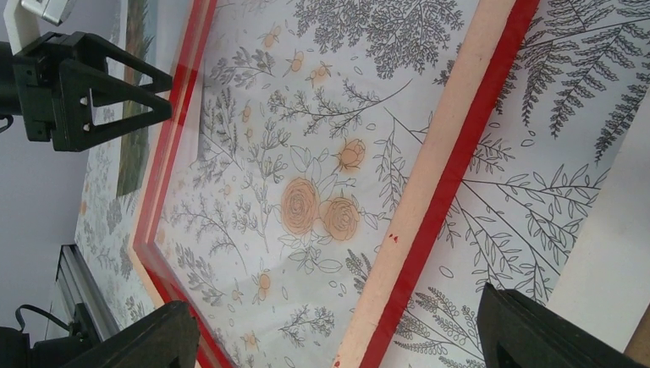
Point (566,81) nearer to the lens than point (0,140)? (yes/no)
Yes
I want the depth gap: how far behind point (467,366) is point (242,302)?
Approximately 12.8 centimeters
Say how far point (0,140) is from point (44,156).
Approximately 6.5 centimeters
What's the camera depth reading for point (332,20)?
Approximately 24.6 centimeters
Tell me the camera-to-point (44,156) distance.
Approximately 68.1 centimeters
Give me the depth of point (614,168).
Approximately 12.4 centimeters
